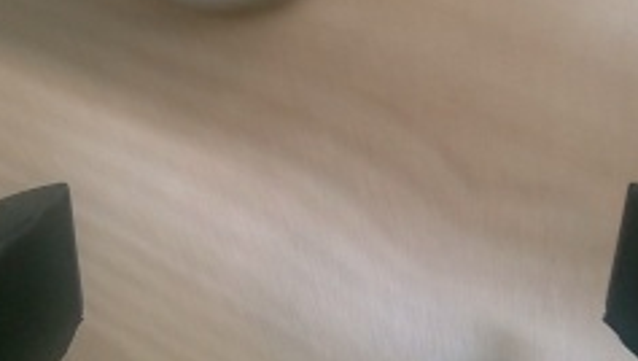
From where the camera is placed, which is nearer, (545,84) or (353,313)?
(353,313)

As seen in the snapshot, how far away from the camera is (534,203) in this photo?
0.480 feet

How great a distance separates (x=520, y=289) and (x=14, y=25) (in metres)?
0.166

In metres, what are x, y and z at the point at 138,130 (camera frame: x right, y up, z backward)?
(-0.050, 0.014, -0.160)

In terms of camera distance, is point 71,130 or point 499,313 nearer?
point 499,313

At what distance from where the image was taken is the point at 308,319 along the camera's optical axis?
0.134m

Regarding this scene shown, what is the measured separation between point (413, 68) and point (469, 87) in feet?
0.054

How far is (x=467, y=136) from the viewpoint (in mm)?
156

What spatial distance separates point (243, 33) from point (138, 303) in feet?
0.278

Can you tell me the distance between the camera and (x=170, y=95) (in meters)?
0.165

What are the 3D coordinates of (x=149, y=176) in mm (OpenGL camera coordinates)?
(-45, 1, -153)

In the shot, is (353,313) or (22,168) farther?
(22,168)

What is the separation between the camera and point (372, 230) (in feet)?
0.473

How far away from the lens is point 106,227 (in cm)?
14.6

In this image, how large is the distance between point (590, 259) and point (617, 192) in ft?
0.066

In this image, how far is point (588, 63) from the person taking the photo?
0.166 m

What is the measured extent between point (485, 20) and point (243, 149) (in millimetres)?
82

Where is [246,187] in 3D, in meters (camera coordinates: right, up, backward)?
(-0.019, -0.002, -0.150)

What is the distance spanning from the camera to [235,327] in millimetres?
134

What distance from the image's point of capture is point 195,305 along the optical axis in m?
0.136
